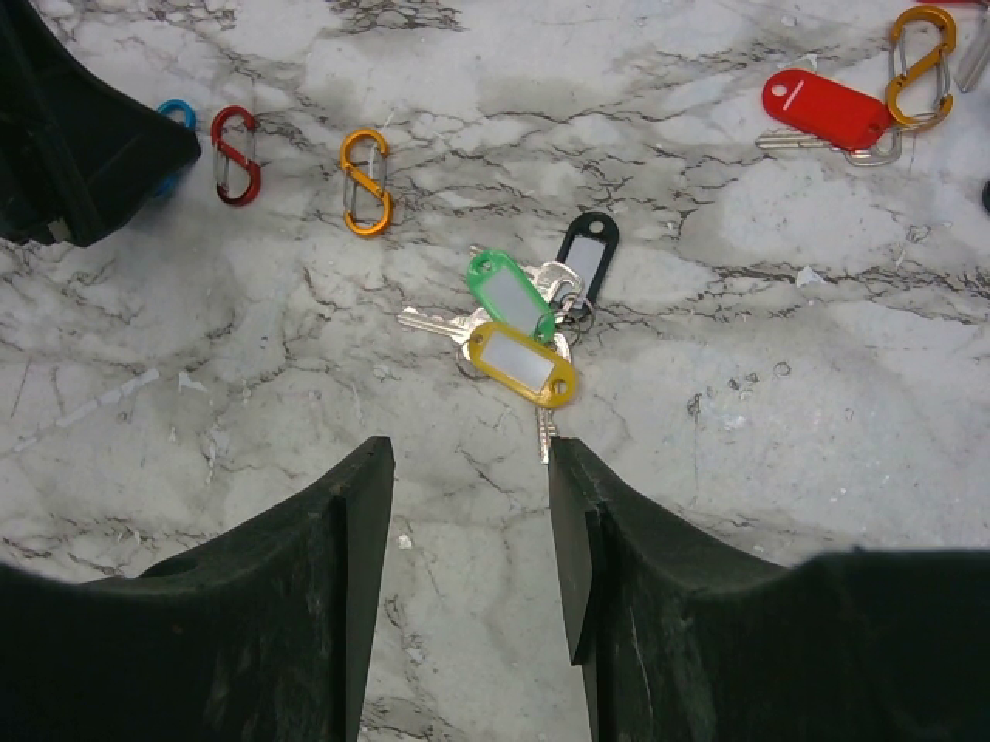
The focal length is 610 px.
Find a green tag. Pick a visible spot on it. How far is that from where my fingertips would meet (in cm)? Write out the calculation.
Where the fingertips would meet: pixel (470, 448), depth ≈ 14.9 cm
Green tag: pixel (500, 285), depth ≈ 25.7 cm
Forward = object depth - fingertip depth = 25.7 - 14.9 = 10.8 cm
Right of the fingertips ≈ 0.8 cm
Down from the fingertips ≈ -5.6 cm
Straight-line distance = √(forward² + right² + down²) = √(10.8² + 0.8² + (-5.6)²) = 12.2 cm
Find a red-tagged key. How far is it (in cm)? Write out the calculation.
Location: (812, 104)
Opposite edges: (766, 85), (882, 133)
Span in pixels = √((882 - 766)² + (133 - 85)²) = 126 px
Real span ≈ 4.8 cm
Distance from the camera = focal length · real span / span in pixels = 610 · 4.8 / 126 = 23.2 cm
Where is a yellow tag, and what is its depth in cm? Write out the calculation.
Location: (514, 359)
Opposite edges: (473, 334), (572, 394)
Span in pixels = √((572 - 473)² + (394 - 334)²) = 116 px
Real span ≈ 4.9 cm
Distance from the camera = focal length · real span / span in pixels = 610 · 4.9 / 116 = 25.8 cm
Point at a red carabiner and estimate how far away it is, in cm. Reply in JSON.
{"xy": [225, 153], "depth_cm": 29.3}
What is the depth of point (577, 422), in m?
0.247
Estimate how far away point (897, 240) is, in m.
0.230
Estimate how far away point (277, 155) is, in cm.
29.2
